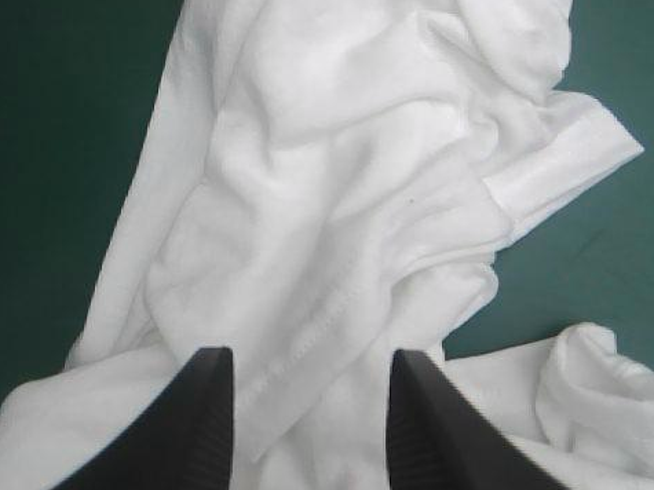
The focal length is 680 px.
Report the depth difference of the surface at (572, 43) with respect to the surface at (174, 405). Answer in mm. About 137 millimetres.
The surface at (355, 87) and the surface at (167, 3): which of them is farther from the lens? The surface at (167, 3).
Range to the surface at (175, 315), in mm? About 207 millimetres.
